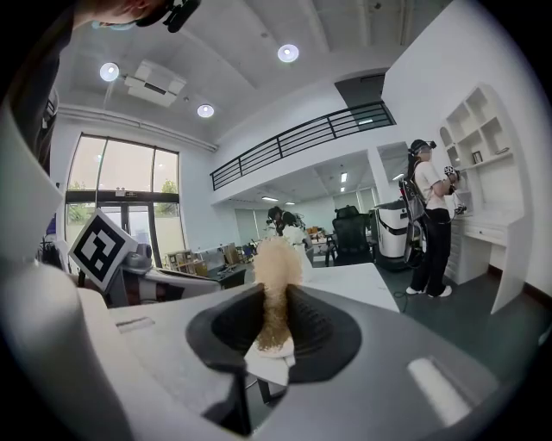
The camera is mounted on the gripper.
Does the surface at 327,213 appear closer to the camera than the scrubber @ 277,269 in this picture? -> no
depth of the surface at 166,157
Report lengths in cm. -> That's 350.5 cm.
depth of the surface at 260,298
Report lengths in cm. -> Somewhere near 9.6 cm.
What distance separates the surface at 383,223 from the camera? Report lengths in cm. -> Estimated at 173.2 cm.
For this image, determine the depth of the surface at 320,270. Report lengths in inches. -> 29.9 in.
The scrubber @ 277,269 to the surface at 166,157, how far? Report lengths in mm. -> Approximately 5692 mm.
